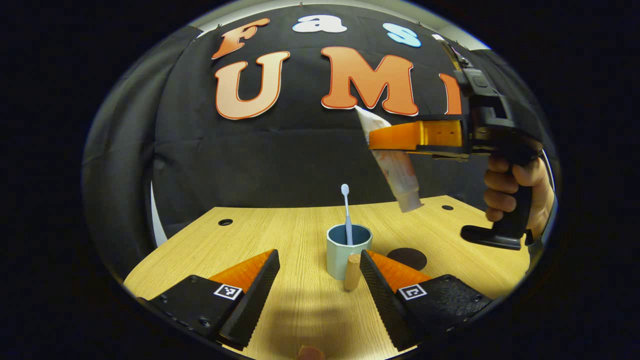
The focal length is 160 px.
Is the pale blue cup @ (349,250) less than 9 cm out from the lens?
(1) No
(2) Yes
(1)

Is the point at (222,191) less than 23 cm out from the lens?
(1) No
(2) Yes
(1)

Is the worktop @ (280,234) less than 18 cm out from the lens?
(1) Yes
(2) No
(2)

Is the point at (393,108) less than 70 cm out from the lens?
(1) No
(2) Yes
(2)

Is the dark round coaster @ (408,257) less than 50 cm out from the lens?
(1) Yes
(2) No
(1)

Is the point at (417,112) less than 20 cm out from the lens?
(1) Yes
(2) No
(2)

